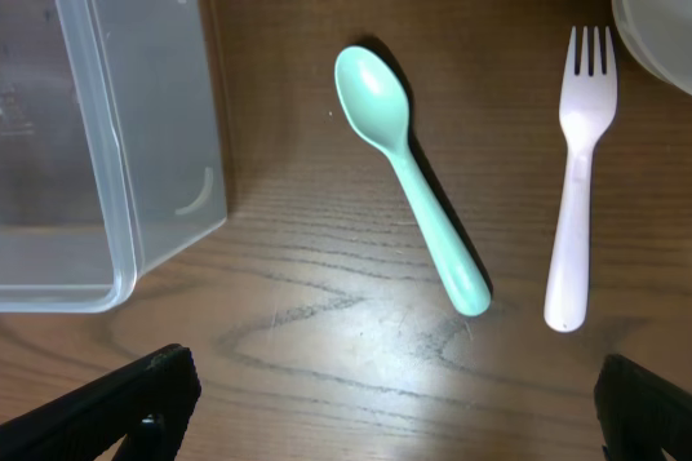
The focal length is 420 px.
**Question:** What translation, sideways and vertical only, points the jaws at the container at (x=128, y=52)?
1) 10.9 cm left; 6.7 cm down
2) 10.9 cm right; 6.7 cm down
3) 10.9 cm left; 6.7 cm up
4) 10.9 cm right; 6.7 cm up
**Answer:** 3

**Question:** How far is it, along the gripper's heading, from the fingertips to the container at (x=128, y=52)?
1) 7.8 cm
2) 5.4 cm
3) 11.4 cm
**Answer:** 3

